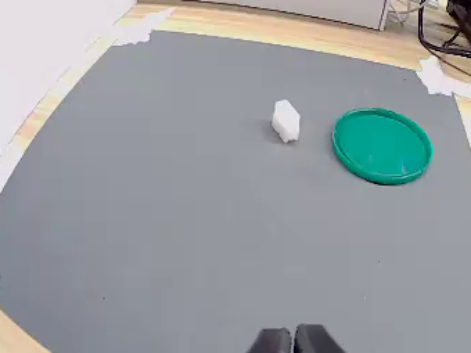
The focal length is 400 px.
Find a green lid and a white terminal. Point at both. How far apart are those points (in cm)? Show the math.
Green lid: at (381, 144), depth: about 31.8 cm
White terminal: at (284, 121), depth: about 30.7 cm
Difference across the image: about 8.2 cm
Depth difference = 31.8 - 30.7 = 1.1 cm
Straight-line distance = sqrt(difference across the image^2 + depth difference^2) = sqrt(8.2^2 + 1.1^2) = 8.3 cm
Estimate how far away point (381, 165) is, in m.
0.298
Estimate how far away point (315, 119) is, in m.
0.339
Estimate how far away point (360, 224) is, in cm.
25.5
